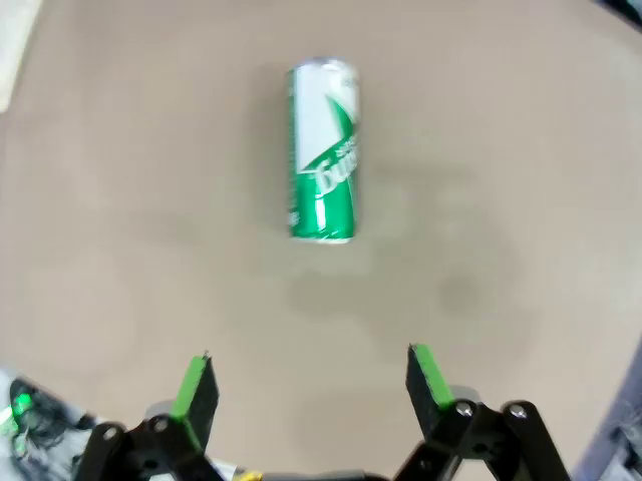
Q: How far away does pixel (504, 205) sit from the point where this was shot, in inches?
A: approximately 11.3 in
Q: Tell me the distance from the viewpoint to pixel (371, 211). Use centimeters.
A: approximately 29.6 cm
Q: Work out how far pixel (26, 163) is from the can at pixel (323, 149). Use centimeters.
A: approximately 35.0 cm
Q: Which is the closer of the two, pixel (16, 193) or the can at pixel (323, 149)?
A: the can at pixel (323, 149)
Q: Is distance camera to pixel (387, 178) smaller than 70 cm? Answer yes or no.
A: yes
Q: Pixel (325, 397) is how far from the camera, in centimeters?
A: approximately 32.3 cm
